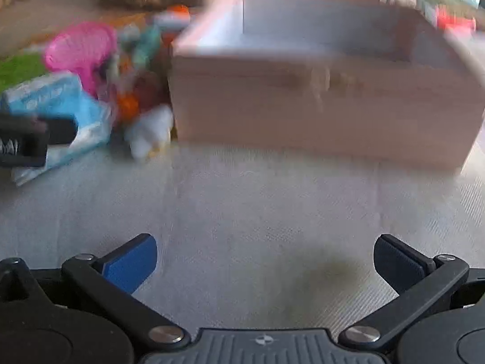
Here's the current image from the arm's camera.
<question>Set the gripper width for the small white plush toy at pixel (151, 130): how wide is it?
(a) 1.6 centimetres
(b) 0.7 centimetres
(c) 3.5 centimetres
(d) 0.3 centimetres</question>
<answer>(c) 3.5 centimetres</answer>
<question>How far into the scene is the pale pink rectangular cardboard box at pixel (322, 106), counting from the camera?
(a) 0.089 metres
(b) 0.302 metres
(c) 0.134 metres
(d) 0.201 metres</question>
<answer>(d) 0.201 metres</answer>
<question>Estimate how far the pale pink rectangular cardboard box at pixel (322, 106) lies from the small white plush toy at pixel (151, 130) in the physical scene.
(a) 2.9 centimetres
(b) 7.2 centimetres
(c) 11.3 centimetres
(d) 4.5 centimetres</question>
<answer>(c) 11.3 centimetres</answer>
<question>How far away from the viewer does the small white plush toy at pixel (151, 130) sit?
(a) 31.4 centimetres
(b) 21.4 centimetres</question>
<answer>(b) 21.4 centimetres</answer>
